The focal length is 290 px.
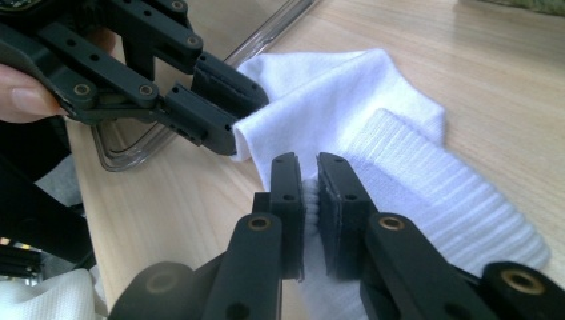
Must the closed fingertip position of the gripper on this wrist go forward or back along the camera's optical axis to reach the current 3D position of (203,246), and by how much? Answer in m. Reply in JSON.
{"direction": "forward", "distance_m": 0.022}

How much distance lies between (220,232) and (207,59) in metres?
0.084

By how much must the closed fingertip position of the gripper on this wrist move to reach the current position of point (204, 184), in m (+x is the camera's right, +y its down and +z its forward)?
(-0.049, 0.007, 0.039)

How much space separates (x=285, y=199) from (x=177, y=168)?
0.110m

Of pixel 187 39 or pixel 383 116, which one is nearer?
pixel 383 116

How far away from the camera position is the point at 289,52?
0.174m

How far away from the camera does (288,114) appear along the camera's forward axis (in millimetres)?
102

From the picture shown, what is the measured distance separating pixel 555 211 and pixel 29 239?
1.647 ft

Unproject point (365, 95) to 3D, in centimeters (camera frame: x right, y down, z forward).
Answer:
(3.4, -2.5, 11.6)

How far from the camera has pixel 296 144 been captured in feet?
0.349

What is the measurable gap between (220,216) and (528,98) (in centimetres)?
13.3

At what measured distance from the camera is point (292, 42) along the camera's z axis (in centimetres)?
17.7

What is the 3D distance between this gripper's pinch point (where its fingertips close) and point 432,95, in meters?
0.065

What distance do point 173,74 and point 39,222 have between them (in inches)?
12.08

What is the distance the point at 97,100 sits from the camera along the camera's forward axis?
0.116 metres

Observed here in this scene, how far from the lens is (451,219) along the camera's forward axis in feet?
0.255

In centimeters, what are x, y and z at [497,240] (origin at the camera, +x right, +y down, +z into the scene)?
(5.6, 2.1, 7.4)

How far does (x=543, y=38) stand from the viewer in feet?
0.372

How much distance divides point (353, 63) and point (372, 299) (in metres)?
0.086

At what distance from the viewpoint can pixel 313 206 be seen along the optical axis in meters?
0.089

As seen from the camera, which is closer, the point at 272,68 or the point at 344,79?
the point at 344,79

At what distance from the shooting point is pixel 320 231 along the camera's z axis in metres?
0.088

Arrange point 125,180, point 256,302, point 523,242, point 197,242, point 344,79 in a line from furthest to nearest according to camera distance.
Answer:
point 125,180
point 197,242
point 344,79
point 523,242
point 256,302

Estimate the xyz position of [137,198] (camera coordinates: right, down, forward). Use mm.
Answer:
(-84, 23, 168)

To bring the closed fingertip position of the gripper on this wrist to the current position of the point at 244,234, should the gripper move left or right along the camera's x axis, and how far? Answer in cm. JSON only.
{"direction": "left", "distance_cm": 1.7}

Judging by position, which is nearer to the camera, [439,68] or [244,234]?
[244,234]

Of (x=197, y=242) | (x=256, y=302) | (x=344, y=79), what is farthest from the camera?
(x=197, y=242)
